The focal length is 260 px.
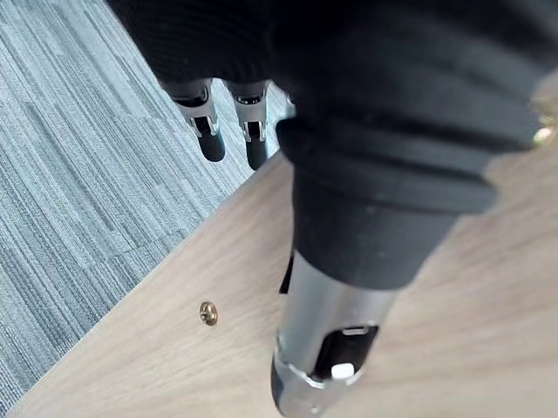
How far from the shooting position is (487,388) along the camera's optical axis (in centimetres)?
7.2

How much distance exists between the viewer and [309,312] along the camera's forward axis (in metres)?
0.071

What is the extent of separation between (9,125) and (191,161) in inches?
20.88

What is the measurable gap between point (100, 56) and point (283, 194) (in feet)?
4.490

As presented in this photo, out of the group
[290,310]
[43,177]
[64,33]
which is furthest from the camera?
[64,33]

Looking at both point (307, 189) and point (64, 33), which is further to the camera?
point (64, 33)

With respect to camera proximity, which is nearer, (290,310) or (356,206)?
(356,206)

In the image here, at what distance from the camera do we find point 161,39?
0.067 meters

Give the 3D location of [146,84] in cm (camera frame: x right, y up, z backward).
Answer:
(-61.4, 58.0, -116.6)

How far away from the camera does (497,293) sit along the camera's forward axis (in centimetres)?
6.2

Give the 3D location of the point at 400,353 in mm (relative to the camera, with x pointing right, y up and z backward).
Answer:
(34, -41, -79)

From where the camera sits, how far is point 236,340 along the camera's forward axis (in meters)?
0.110

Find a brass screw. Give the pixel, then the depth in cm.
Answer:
(207, 313), 11.8 cm

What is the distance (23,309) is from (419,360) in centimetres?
71.8

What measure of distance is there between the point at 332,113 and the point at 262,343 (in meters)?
0.089

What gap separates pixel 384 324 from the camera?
0.077m

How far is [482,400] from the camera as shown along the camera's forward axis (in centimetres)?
7.3

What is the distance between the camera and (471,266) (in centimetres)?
6.5
